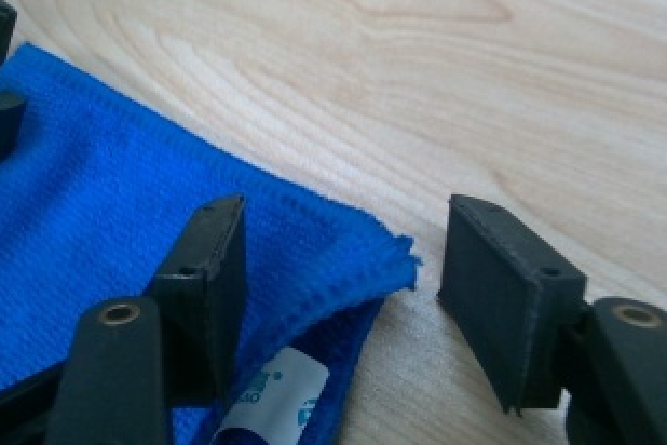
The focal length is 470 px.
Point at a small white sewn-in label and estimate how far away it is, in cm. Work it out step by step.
Position in the image: (273, 409)
Opposite edges: (259, 433), (299, 352)
Size in the image = sqrt((299 - 259)^2 + (433 - 352)^2) = 90 px
Physical size ≈ 1.5 cm
Distance = focal length * physical size / size in the image = 470 * 1.5 / 90 = 7.8 cm
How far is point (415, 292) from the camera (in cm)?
11.1
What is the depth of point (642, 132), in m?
0.117
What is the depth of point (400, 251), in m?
0.087
